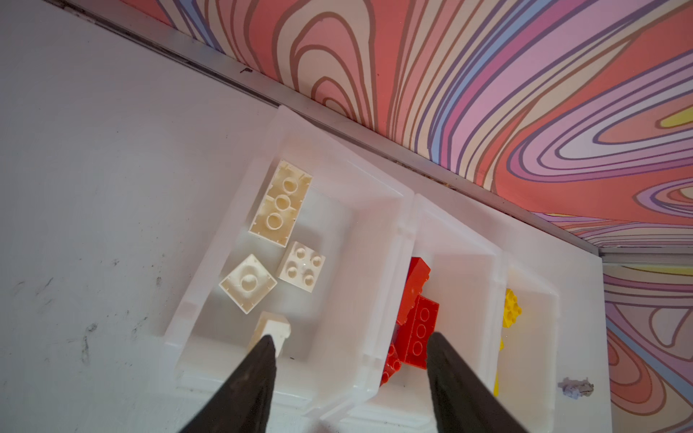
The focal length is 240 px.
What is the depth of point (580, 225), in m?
0.480
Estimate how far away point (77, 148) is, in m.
0.169
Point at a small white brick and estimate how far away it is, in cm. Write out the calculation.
Pixel: (301, 263)
Opposite edges: (282, 257), (319, 274)
Apparent size = sqrt((319 - 282)**2 + (274 - 257)**2) = 41 px
Actual size ~ 3.4 cm
Distance from the camera = focal length * actual size / apparent size = 240 * 3.4 / 41 = 19.9 cm
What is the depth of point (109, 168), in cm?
17.6
